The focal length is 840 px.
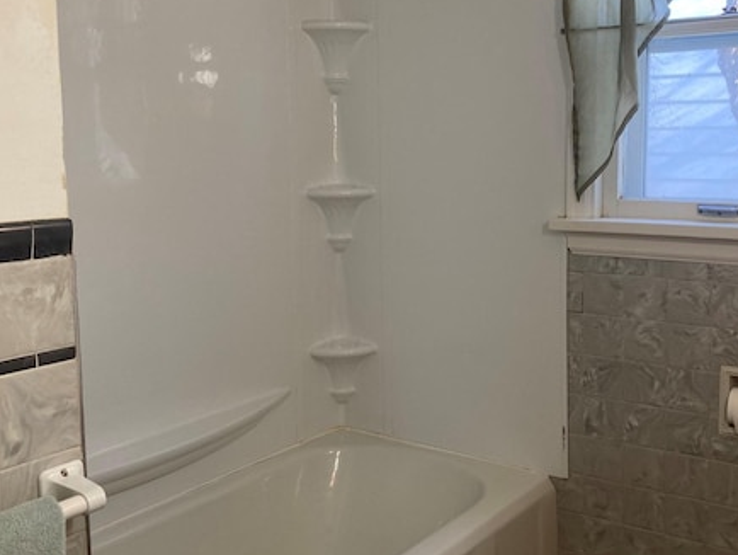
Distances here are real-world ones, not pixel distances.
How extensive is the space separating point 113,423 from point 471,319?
104 centimetres

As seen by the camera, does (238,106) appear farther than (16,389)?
Yes

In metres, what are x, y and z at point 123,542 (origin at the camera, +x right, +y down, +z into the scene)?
(-0.60, 0.64, 2.10)

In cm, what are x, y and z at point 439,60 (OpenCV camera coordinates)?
(21, -64, 245)

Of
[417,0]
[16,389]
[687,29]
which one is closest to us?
[16,389]

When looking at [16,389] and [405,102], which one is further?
[405,102]

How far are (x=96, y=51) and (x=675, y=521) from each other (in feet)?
6.20

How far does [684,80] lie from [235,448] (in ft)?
5.23

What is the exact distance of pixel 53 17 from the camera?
1009mm

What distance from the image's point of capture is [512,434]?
246 cm

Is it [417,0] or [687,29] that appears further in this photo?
[417,0]

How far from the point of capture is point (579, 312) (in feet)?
7.50

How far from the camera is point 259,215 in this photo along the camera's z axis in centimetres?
248

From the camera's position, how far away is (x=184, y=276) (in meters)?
2.29

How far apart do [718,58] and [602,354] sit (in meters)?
0.82

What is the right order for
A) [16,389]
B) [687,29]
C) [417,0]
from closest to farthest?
[16,389], [687,29], [417,0]

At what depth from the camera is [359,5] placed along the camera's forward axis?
8.47ft

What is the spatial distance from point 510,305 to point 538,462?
46cm

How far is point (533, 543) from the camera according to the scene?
2311 mm

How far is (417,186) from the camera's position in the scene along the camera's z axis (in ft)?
8.38

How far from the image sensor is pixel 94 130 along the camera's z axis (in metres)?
2.04

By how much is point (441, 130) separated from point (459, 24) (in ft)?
1.01

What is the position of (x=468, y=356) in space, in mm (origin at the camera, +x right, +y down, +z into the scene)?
(299, 236, 2517)
